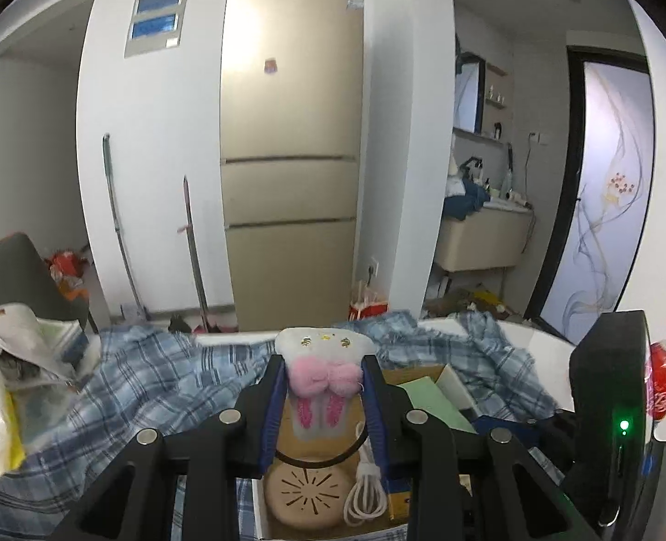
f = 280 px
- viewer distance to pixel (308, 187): 1.02 metres.
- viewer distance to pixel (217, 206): 1.41 metres.
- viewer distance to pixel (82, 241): 2.20 metres.
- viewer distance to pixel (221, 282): 1.60 metres.
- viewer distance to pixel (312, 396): 0.11 metres.
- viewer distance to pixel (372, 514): 0.17 metres.
